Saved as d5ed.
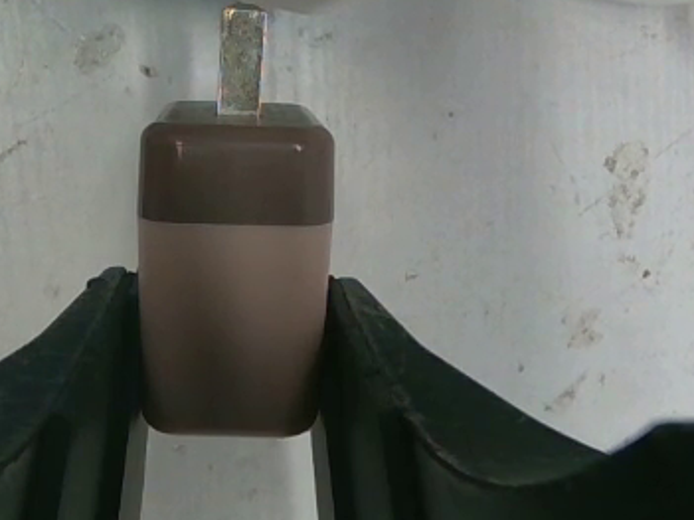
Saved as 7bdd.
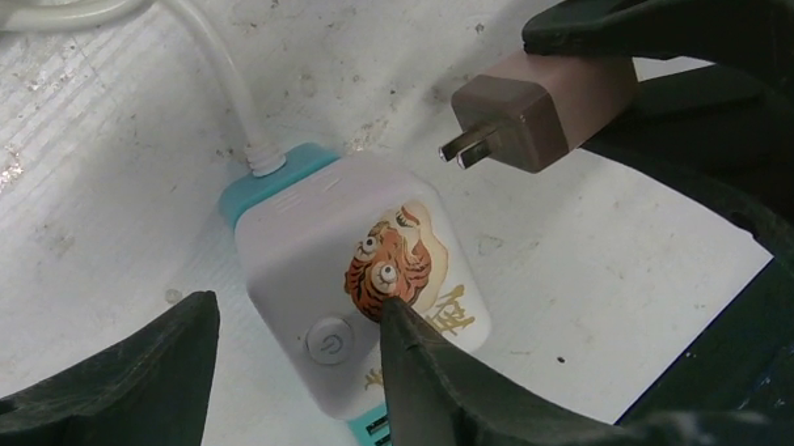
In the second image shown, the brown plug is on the right.
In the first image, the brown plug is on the left.
